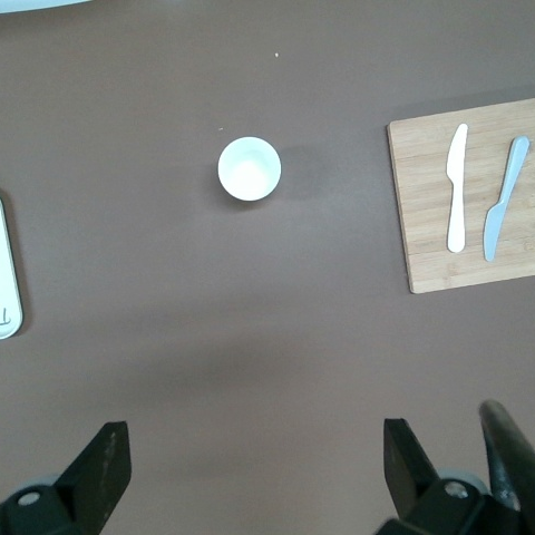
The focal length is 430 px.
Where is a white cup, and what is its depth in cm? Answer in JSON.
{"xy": [249, 164], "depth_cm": 53.9}
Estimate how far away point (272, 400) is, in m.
0.62
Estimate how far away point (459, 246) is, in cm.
59.3
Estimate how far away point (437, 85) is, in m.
0.59
